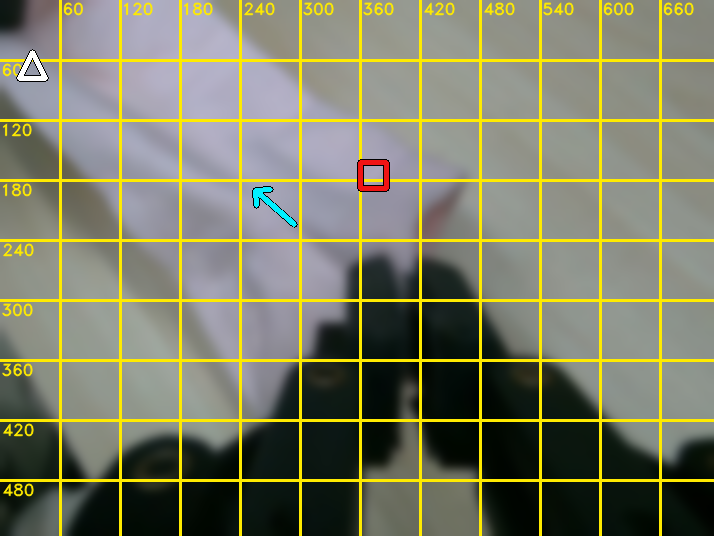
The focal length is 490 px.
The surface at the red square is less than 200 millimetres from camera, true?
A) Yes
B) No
A)
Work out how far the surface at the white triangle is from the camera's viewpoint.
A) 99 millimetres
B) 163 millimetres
B)
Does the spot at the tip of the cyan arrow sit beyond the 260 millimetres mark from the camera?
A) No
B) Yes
A)
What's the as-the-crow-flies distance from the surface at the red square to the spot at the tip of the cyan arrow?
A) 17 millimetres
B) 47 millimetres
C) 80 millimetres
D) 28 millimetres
D)
